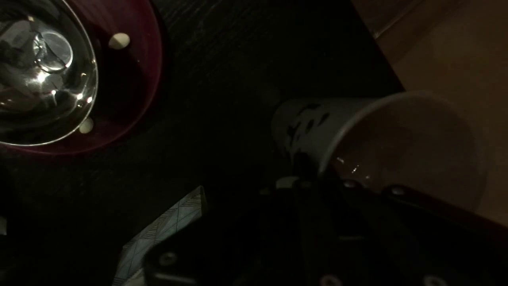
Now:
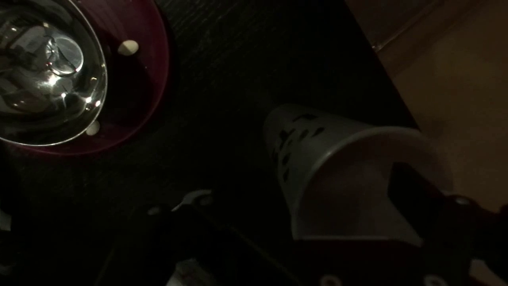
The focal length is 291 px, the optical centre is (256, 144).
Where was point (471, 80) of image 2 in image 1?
[470, 65]
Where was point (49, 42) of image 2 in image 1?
[36, 37]
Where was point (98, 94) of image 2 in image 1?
[89, 90]
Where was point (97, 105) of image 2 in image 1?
[88, 101]
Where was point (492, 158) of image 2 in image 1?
[494, 144]
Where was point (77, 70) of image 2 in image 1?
[66, 65]
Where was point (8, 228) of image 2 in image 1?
[4, 233]
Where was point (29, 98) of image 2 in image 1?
[17, 96]
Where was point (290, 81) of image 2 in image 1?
[288, 71]
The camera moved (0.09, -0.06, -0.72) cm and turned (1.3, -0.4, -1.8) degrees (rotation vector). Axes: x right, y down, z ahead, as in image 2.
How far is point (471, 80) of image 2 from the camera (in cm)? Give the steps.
Match in image 1: (470, 65)
Lens distortion: small
Corrected for the turn = (470, 65) rotated by (-1.3, 0.4, 1.8) degrees = (474, 78)
Disparity in x = 474 - 471 = 3 px, too small to triangulate
Depth by eye ~ 52.6 cm
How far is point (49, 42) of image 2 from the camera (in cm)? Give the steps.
Match in image 1: (36, 37)
Lens distortion: small
Corrected for the turn = (36, 37) rotated by (-1.3, 0.4, 1.8) degrees = (44, 38)
Disparity in x = 44 - 49 = -5 px, too small to triangulate
Depth by eye ~ 24.7 cm
